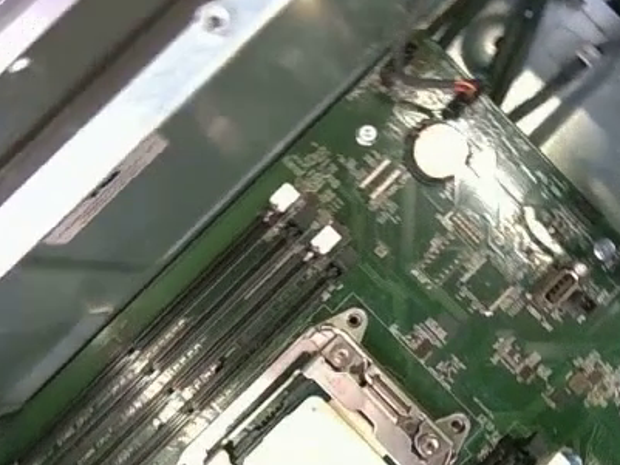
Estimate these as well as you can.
Query: Work out how far the surface at (265, 354) is from the camera's viewpoint. Answer in millimeters. Just the number.
Result: 224
Query: please estimate depth for the surface at (391, 422)
Answer in millimeters. Just the number.
Result: 218
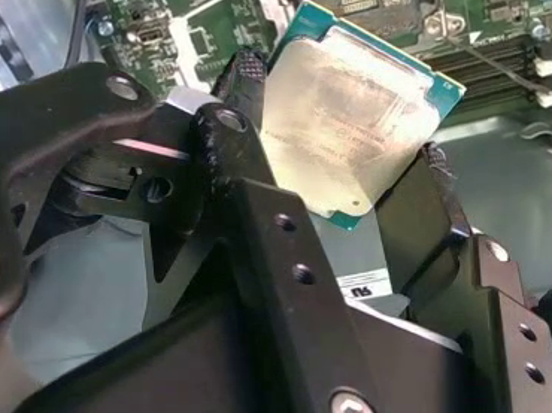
Query: Work out how far the surface at (470, 205) is from the camera's viewpoint. Answer in millimeters. Just the number.
Result: 298
Query: please estimate depth for the surface at (136, 99)
Answer in millimeters. Just the number.
Result: 103
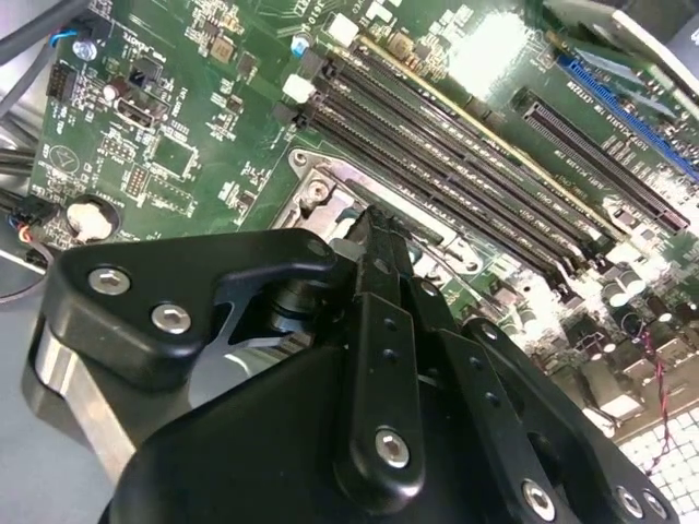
Query: Work out how far the surface at (668, 433) is from the camera's viewpoint. Answer in millimeters. Just the number.
Result: 203
Query: please estimate depth for the surface at (564, 50)
Answer in millimeters. Just the number.
Result: 141
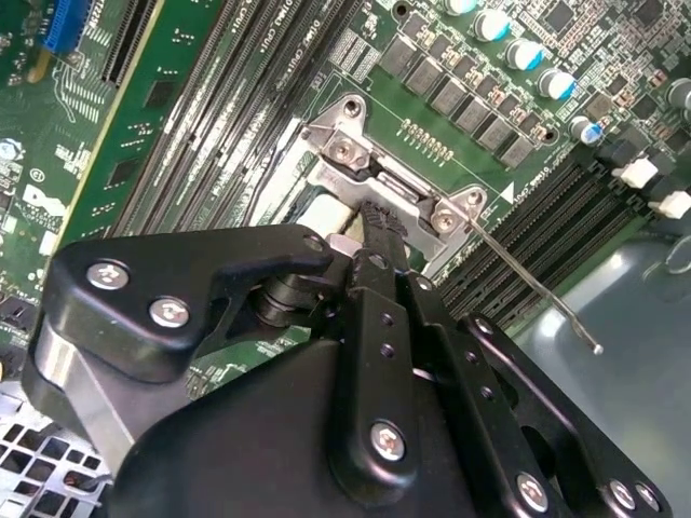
Query: Work out how far the surface at (664, 121) is from the camera's viewpoint. Answer in millimeters. Just the number.
Result: 144
Query: please estimate depth for the surface at (34, 82)
Answer in millimeters. Just the number.
Result: 133
